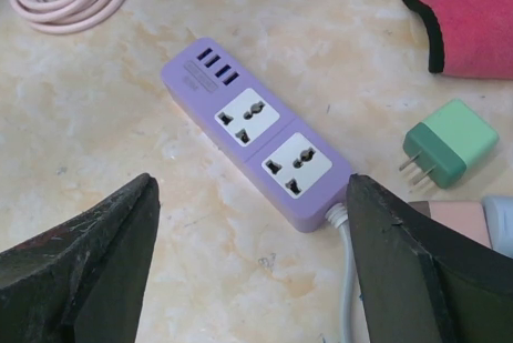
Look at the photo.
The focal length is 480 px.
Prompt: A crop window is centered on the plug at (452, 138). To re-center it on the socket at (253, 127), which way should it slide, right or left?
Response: Left

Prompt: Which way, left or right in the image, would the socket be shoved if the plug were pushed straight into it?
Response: Left

